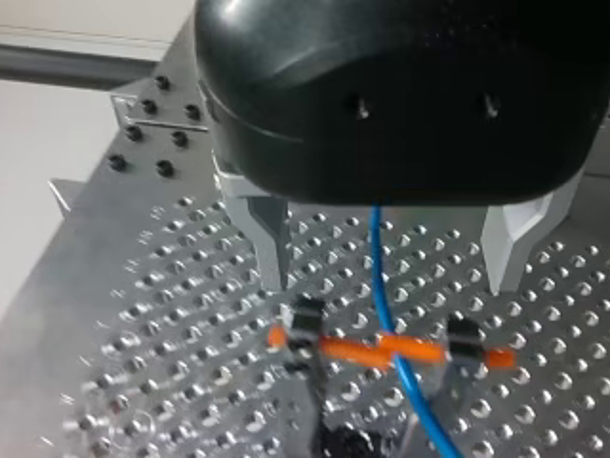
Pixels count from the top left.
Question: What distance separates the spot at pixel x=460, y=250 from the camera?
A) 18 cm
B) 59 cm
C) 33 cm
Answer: C

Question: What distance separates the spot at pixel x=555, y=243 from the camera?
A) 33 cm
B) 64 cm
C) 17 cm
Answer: A

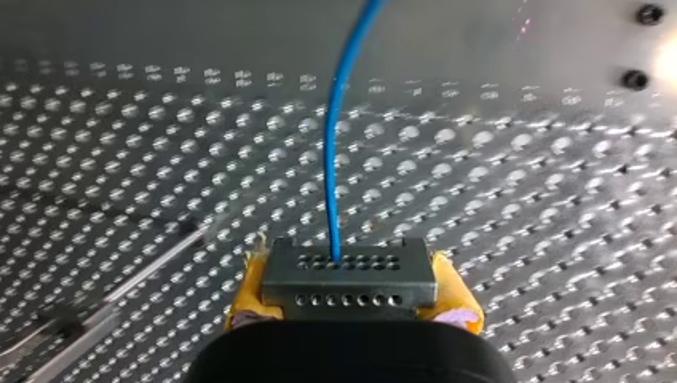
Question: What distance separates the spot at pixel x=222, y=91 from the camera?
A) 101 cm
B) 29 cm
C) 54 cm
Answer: B

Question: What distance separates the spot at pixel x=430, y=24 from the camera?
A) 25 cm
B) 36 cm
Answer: A

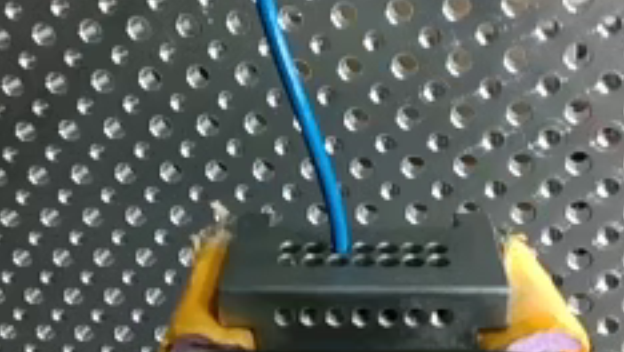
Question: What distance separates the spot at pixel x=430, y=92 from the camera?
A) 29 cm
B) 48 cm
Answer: A

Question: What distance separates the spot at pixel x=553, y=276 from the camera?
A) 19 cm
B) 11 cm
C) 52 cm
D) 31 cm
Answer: D

